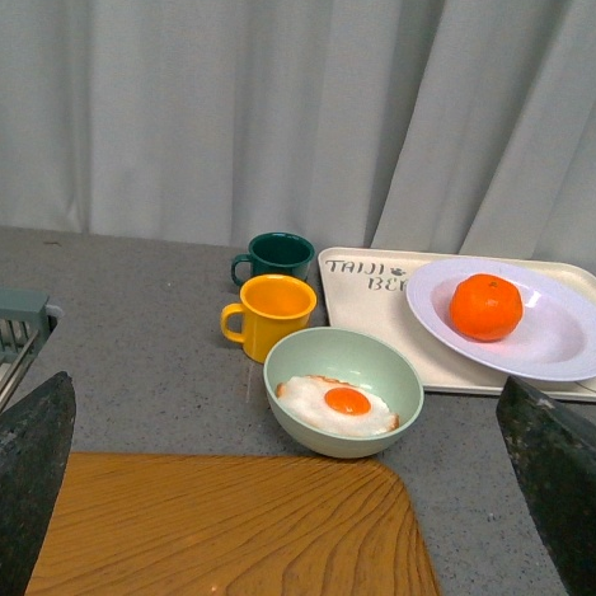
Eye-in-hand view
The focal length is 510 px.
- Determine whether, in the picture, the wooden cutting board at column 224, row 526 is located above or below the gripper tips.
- below
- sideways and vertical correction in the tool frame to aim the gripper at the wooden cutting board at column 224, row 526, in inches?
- left: 0.7 in / down: 10.0 in
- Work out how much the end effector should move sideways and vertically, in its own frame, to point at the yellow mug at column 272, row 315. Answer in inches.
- right: 1.0 in / down: 7.6 in
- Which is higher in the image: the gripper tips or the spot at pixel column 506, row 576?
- the gripper tips
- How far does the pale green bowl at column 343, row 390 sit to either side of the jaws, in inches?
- right: 3.5 in
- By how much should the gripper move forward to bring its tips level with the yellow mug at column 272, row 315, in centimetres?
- ~33.6 cm
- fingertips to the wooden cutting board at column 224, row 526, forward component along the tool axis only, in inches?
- ~6.0 in
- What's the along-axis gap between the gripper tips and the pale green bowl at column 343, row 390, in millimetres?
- ~281 mm
